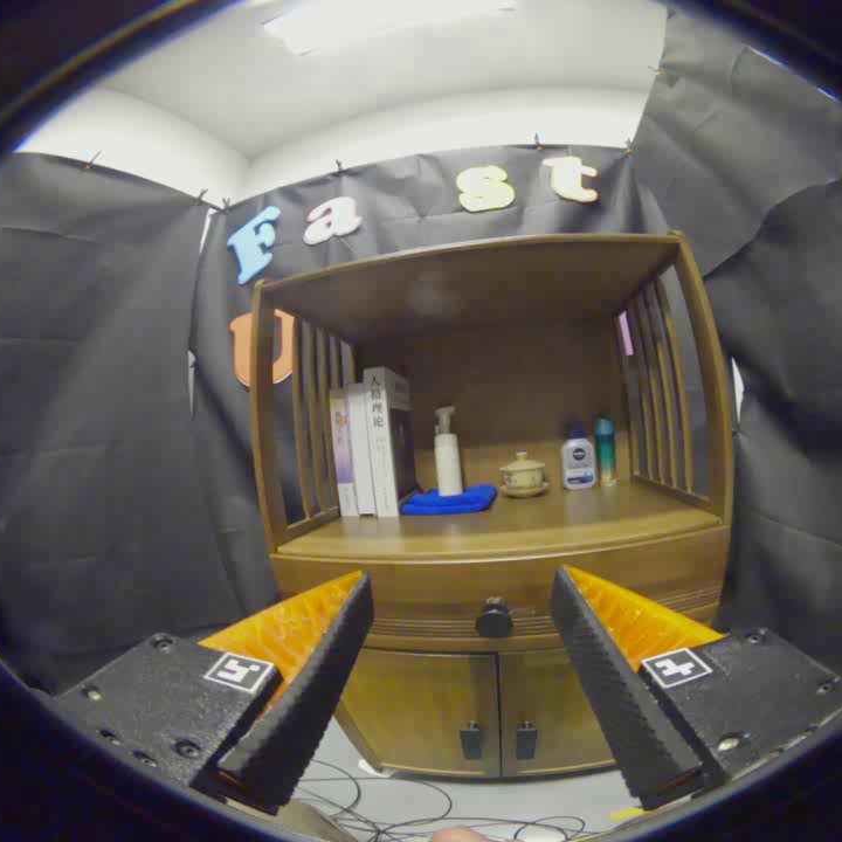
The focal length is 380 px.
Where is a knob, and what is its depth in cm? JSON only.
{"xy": [495, 623], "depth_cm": 34.0}
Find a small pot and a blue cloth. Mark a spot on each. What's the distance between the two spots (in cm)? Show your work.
Small pot: pixel (522, 471), depth ≈ 71.3 cm
Blue cloth: pixel (428, 504), depth ≈ 65.2 cm
Difference across the image ≈ 18.4 cm
Depth difference = 71.3 − 65.2 = 6.1 cm
Straight-line distance = √(difference across the image² + depth difference²) = √(18.4² + 6.1²) = 19.4 cm
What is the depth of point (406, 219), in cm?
114.8
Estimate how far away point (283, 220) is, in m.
1.169
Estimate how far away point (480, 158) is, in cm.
111.5
